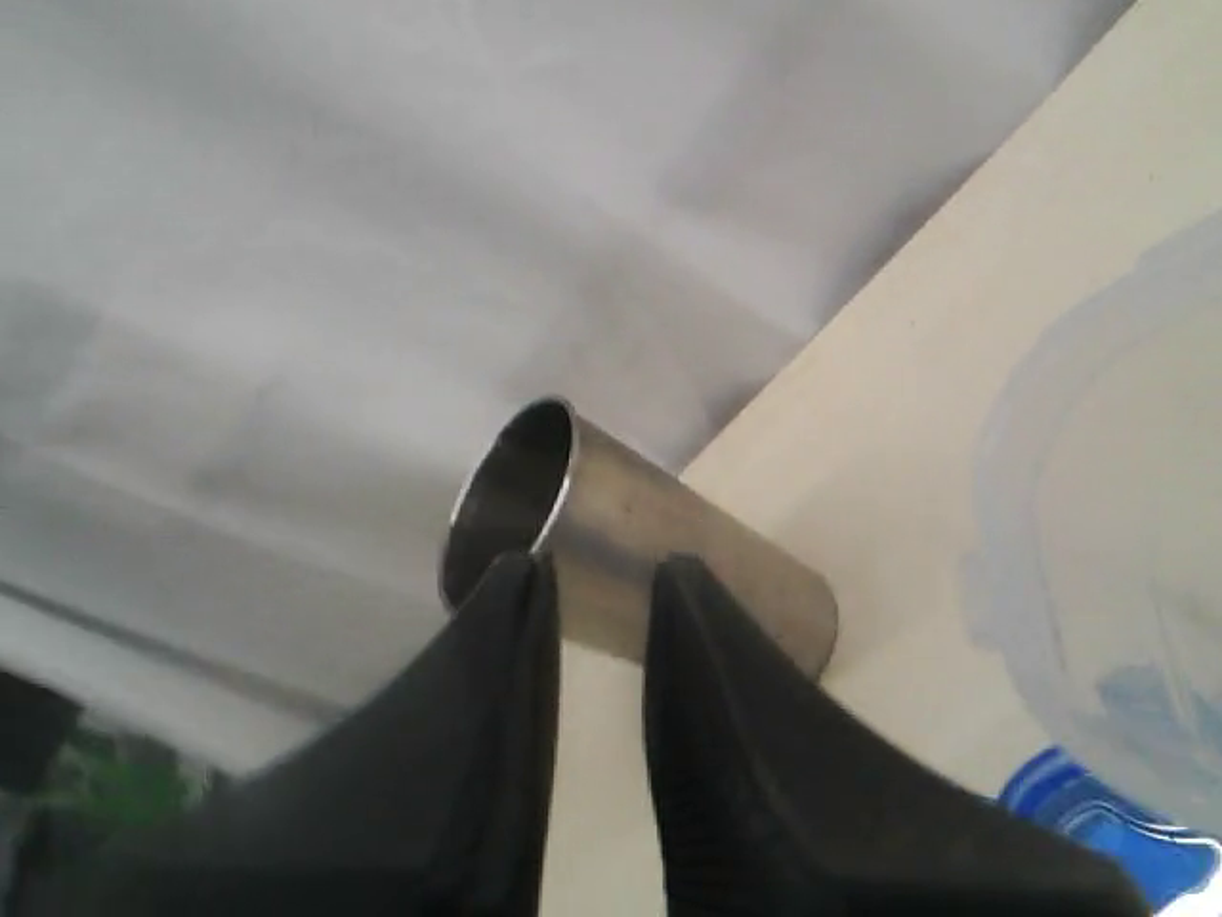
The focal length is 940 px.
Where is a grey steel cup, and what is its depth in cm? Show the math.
Location: (531, 495)
Opposite edges: (462, 492), (832, 595)
Size in the image = sqrt((832 - 462)^2 + (595 - 492)^2) = 384 px
Actual size: about 15.8 cm
Depth = focal length * actual size / size in the image = 940 * 15.8 / 384 = 38.7 cm
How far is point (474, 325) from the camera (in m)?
0.479
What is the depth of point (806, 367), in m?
0.500
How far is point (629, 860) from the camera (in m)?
0.431
